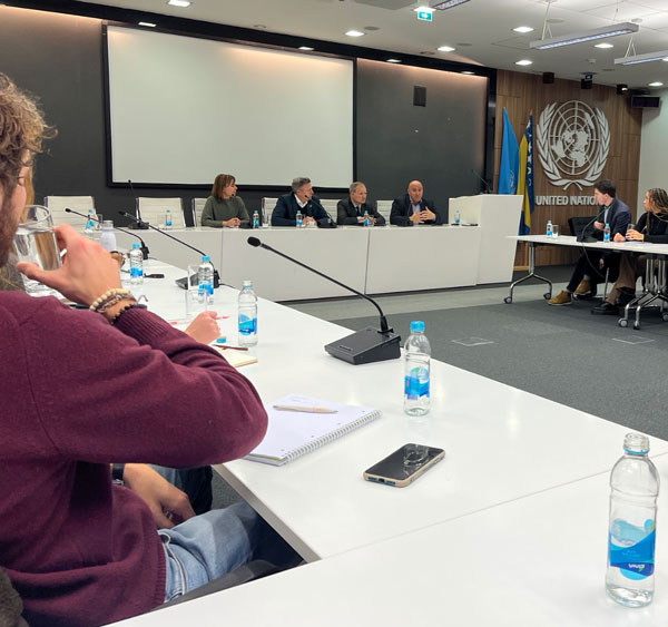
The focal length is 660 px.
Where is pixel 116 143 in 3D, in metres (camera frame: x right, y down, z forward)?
(-2.41, -1.89, 7.34)

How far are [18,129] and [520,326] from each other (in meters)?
5.33

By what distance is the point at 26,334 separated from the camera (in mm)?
734

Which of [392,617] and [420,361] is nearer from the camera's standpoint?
[392,617]

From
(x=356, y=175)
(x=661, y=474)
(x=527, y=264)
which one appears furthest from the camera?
(x=527, y=264)

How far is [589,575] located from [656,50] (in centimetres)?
964

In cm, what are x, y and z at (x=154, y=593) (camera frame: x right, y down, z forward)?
(-26, 40, 95)

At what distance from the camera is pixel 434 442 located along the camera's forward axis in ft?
4.47

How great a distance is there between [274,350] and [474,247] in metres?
5.93

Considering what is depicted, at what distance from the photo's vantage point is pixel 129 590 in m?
0.90

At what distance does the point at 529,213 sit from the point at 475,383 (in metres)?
9.55

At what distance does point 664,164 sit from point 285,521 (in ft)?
41.1

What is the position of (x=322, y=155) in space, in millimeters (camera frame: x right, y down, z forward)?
(-152, -2057, 8625)

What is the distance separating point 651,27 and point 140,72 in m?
5.82

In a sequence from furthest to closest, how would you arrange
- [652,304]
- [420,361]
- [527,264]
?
1. [527,264]
2. [652,304]
3. [420,361]

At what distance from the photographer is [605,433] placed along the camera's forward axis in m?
1.41

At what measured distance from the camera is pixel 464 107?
991 centimetres

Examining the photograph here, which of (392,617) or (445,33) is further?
(445,33)

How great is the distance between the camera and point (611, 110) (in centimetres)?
1153

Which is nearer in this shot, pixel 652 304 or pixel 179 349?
pixel 179 349

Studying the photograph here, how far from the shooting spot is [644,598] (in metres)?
0.80

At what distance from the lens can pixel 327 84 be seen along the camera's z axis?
8516 millimetres

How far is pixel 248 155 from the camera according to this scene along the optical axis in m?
8.16
